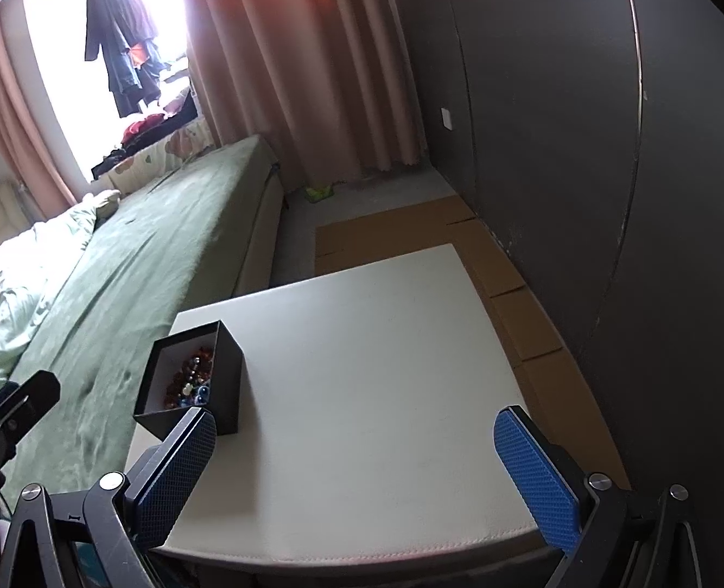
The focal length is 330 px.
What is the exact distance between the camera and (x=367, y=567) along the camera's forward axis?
0.19 m

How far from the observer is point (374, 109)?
1.45 metres

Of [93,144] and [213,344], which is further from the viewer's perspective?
[93,144]

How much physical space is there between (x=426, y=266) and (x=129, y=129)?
235.7 cm

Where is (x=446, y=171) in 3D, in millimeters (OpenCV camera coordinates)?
(405, -587, 1492)

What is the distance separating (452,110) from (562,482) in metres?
1.34

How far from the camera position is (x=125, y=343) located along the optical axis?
461mm

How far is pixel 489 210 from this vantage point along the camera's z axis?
1.10 m

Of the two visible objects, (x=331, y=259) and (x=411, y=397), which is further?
(x=331, y=259)

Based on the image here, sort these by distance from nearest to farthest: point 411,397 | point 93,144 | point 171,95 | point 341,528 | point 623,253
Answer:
1. point 341,528
2. point 411,397
3. point 623,253
4. point 93,144
5. point 171,95

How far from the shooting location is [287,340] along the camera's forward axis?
383mm

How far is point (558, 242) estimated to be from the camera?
691 mm

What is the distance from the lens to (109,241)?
3.281ft

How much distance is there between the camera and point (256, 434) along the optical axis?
295 mm

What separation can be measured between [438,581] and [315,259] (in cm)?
114.0

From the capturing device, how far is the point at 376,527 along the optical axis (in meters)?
0.21

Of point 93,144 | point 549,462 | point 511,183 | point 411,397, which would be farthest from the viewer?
point 93,144

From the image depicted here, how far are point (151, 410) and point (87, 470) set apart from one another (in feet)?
0.55

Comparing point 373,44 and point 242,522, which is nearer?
point 242,522

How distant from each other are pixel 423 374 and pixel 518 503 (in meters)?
0.15

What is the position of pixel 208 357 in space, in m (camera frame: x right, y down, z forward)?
(-0.174, 0.071, 0.347)

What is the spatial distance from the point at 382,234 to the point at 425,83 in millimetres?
773

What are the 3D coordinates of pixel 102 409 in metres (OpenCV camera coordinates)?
(-0.380, 0.162, 0.358)
